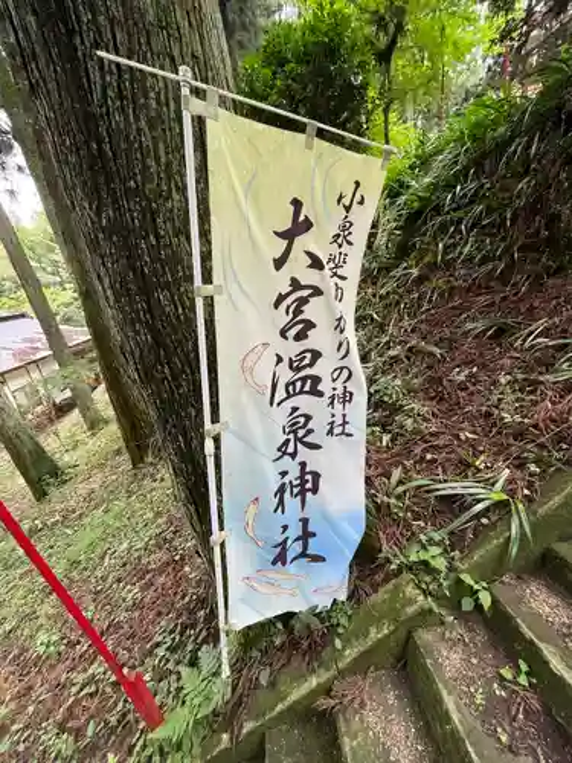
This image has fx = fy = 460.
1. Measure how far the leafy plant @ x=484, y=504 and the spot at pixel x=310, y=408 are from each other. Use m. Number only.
0.77
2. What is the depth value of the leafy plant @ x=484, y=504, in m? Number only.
1.66
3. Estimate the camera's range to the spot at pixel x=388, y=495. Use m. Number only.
1.82
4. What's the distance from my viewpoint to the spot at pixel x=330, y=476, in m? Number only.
1.54
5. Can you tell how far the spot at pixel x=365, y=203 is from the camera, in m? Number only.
1.39
